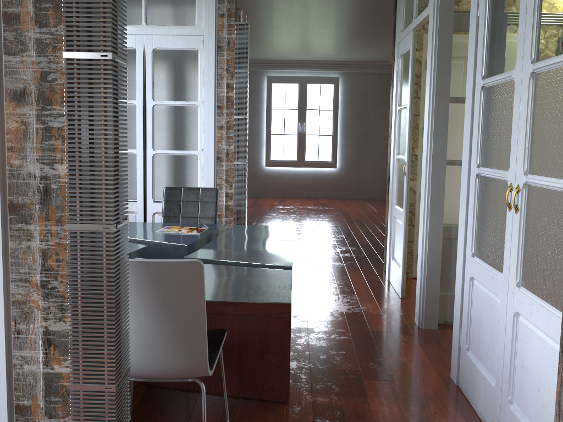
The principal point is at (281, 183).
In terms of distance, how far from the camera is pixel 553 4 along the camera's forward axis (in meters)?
1.76

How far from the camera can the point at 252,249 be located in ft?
9.28

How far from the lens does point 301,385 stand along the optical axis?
8.50 feet

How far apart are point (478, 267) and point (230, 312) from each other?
1.25m

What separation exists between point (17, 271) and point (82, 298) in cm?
18

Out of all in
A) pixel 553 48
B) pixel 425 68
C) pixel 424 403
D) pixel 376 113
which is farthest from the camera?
pixel 376 113

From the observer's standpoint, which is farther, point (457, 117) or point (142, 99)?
point (142, 99)

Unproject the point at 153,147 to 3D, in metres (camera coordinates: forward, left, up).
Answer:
(4.31, 1.14, 0.32)

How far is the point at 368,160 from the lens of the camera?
1079 cm

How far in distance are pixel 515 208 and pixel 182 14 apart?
359 cm

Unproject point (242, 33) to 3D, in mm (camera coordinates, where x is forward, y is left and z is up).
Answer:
(4146, 335, 1278)

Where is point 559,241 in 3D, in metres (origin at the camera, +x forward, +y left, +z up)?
(1.68, -0.96, -0.20)

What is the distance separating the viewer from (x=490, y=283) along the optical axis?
2.22 metres

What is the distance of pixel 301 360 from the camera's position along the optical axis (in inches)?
113

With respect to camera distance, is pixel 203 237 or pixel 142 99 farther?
pixel 142 99

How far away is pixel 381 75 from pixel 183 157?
23.1 ft

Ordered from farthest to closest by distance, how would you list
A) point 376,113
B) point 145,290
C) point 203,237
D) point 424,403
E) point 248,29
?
point 376,113, point 248,29, point 203,237, point 424,403, point 145,290

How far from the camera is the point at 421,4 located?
143 inches

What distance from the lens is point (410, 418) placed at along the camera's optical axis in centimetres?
230

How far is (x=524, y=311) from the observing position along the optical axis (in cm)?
189

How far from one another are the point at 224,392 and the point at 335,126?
885cm

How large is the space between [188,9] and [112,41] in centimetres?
368

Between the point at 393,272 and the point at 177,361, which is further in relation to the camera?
the point at 393,272
